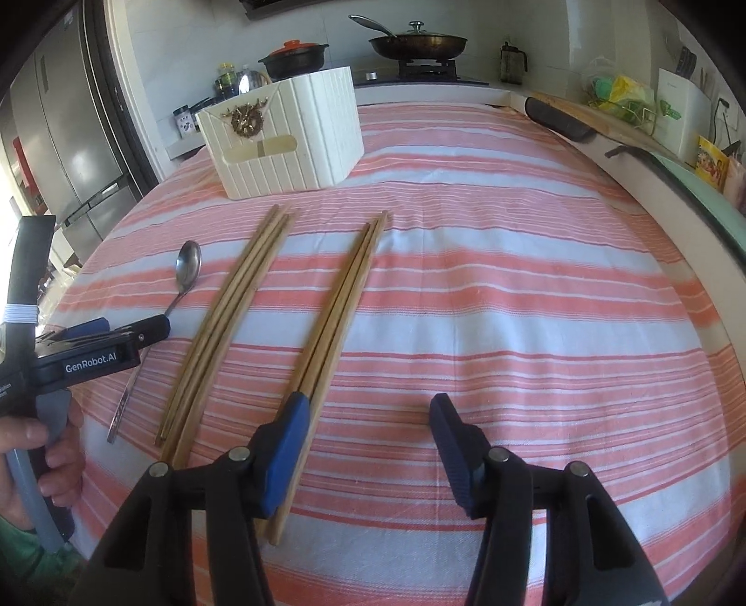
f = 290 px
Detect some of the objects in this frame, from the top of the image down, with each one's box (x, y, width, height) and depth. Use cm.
white plastic basket: [197, 67, 167, 133], 22.6 cm
spice jar: [173, 105, 24, 33], 61.9 cm
wooden chopstick: [262, 212, 126, 333], 13.7 cm
wooden chopstick: [162, 215, 133, 254], 11.9 cm
metal spoon: [107, 241, 95, 202], 20.2 cm

